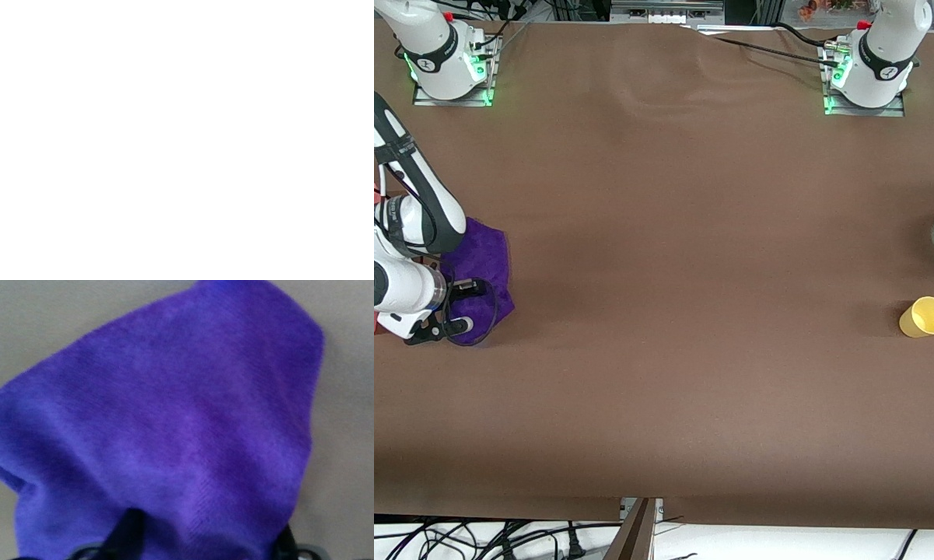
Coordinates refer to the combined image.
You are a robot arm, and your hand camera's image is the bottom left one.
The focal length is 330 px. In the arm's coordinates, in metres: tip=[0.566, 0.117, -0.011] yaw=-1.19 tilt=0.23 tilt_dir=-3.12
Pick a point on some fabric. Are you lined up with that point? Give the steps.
Fabric: at (170, 430)
Spot straight below the gripper: (208, 524)
Error right in the picture: about -0.008 m
Error up in the picture: about 0.064 m
Picture right, in the arm's axes = (cos(yaw), sin(yaw)) = (cos(-1.19), sin(-1.19)) = (0.372, -0.928)
Picture up, in the arm's axes = (-sin(yaw), cos(yaw)) = (0.928, 0.372)
Move = error right * picture right + error up * picture up = -0.008 * (0.372, -0.928) + 0.064 * (0.928, 0.372) = (0.056, 0.031) m
New position = tip + move = (0.566, 0.117) + (0.056, 0.031) = (0.622, 0.148) m
Distance to move = sqrt(0.056^2 + 0.031^2) = 0.064 m
Lined up (within 0.02 m)? 0.064 >= 0.02, so no
